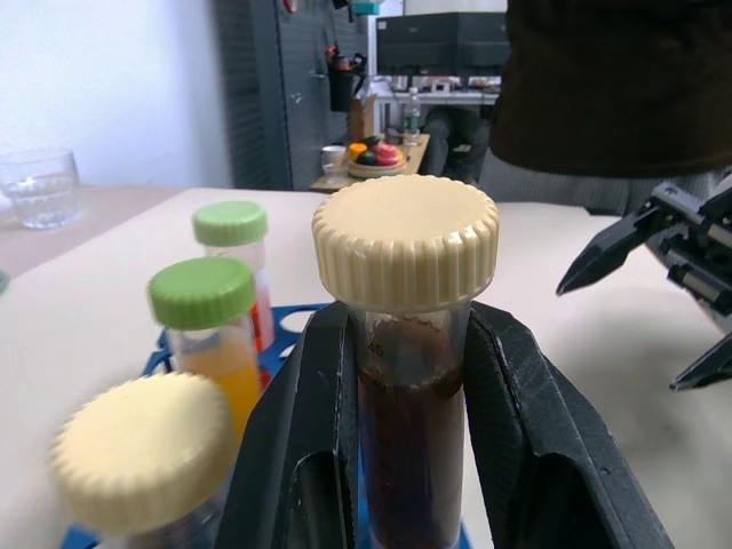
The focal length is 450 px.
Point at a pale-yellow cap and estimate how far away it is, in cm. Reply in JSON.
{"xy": [406, 240], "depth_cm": 6.8}
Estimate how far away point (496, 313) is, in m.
0.084
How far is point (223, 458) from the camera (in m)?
0.093
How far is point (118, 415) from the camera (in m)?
0.097
